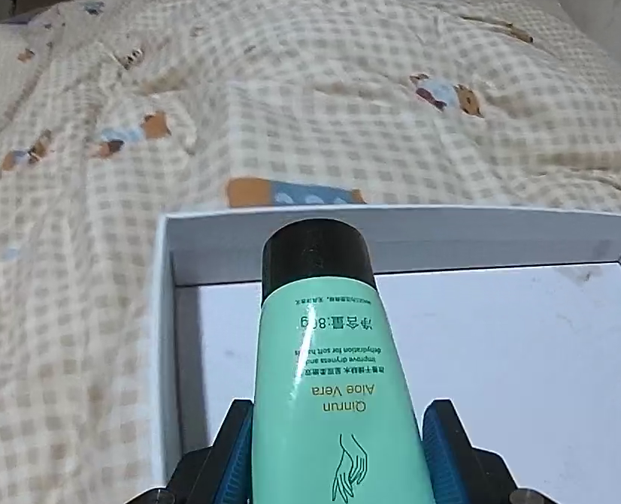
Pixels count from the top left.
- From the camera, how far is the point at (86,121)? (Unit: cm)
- 40.8 cm.
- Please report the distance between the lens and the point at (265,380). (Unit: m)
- Depth: 0.109 m.
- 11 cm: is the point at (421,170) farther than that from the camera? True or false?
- True.
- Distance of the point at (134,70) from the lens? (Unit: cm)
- About 42.9 cm from the camera.
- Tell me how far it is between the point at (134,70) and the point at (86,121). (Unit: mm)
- Just about 72 mm.
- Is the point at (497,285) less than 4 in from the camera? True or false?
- False.
